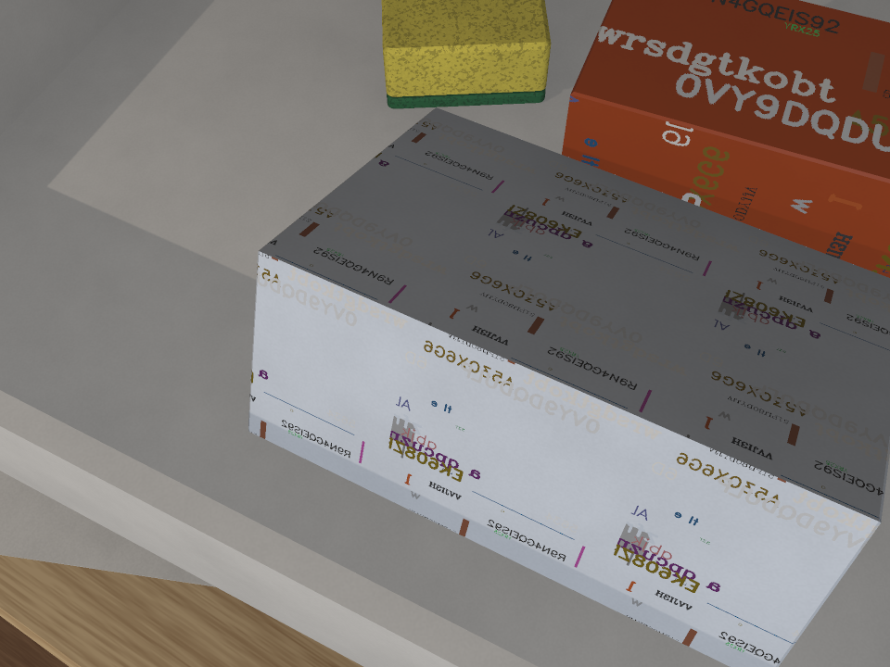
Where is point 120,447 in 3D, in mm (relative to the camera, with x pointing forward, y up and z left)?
(324, -39, 109)

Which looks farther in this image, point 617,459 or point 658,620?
point 658,620

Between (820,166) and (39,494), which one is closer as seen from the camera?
(820,166)

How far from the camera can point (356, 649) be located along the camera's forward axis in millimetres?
270

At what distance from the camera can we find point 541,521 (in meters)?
0.249

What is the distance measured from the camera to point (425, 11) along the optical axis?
38.1 cm

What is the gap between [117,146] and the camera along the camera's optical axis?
1.278 ft

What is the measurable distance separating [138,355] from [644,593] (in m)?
0.195

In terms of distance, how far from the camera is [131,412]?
0.330 m

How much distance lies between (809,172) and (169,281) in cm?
22.4

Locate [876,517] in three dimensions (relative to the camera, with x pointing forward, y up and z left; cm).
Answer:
(20.6, -3.9, -9.2)

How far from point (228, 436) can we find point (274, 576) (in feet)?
0.320

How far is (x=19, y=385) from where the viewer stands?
33.6 cm

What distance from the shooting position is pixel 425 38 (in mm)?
373

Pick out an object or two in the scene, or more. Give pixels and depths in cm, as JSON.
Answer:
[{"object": "box", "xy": [585, 381], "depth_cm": 22.4}]

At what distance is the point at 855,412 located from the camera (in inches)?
9.13

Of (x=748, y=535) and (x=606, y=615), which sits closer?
(x=748, y=535)

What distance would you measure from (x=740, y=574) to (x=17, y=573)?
0.221 metres
